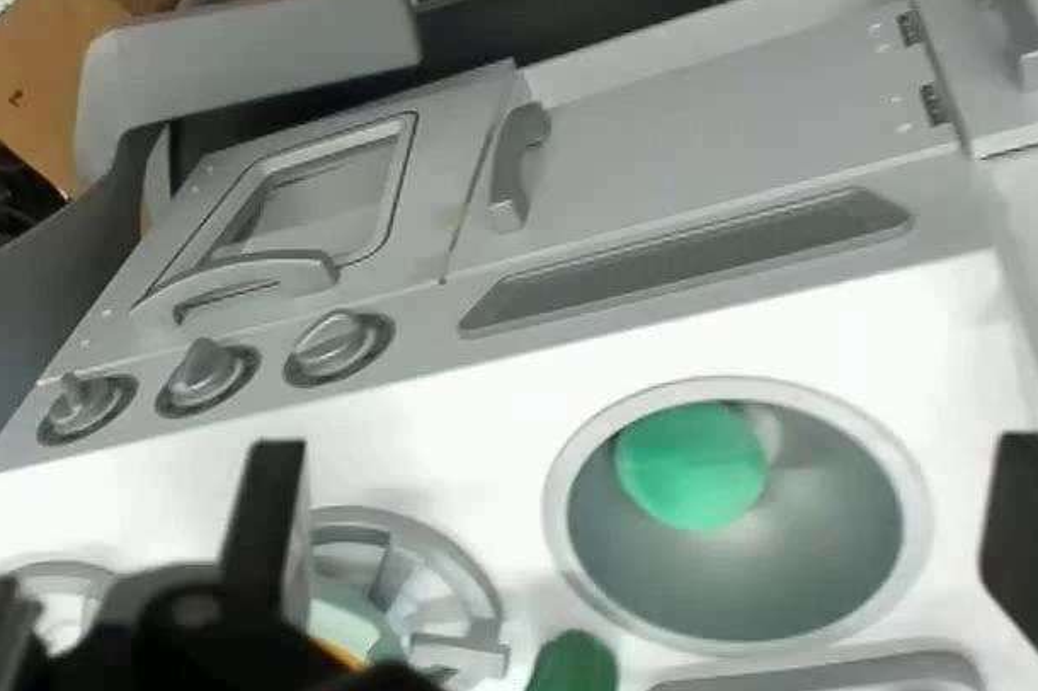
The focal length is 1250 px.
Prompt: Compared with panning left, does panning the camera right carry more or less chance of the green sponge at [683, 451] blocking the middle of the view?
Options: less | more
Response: more

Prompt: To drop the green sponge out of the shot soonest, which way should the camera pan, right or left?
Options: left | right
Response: left

